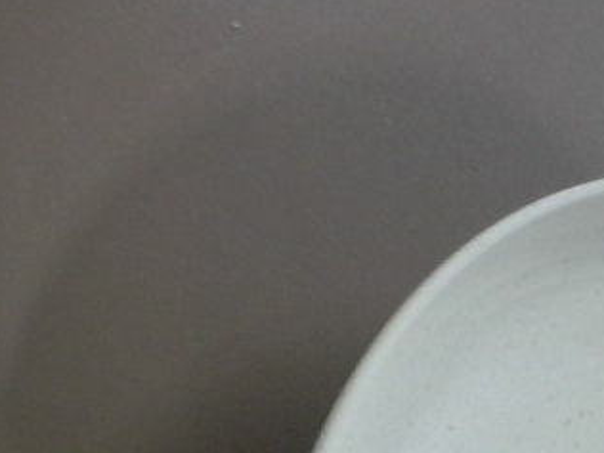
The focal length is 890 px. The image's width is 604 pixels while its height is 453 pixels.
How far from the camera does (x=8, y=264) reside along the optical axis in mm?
193

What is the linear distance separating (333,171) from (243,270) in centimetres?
3.6

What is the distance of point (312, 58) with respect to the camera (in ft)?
0.755

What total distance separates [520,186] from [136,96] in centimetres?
11.3

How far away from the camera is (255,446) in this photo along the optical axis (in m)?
0.217

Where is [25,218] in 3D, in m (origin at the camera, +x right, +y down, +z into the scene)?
(-0.062, -0.002, 0.195)

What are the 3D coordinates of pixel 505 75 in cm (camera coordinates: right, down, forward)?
(5.7, -4.2, 25.8)

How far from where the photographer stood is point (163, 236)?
0.687 feet

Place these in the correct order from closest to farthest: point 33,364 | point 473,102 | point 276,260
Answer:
point 33,364
point 276,260
point 473,102

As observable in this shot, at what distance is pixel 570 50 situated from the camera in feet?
0.883

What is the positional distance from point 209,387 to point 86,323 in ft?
0.111

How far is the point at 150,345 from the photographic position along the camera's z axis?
0.206 metres

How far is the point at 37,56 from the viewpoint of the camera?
0.650ft

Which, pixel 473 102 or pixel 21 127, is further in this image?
pixel 473 102

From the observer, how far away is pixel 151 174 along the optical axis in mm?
209

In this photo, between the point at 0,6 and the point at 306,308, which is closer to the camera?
the point at 0,6

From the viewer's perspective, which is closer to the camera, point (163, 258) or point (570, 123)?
point (163, 258)

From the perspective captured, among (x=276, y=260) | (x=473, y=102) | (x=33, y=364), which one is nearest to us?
(x=33, y=364)

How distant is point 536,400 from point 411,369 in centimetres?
3.5

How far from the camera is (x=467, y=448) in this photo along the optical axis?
0.644 feet

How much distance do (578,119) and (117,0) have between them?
0.457 feet

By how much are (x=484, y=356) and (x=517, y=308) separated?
0.041ft

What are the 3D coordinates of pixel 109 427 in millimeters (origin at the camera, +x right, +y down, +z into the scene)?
(-44, 46, 201)
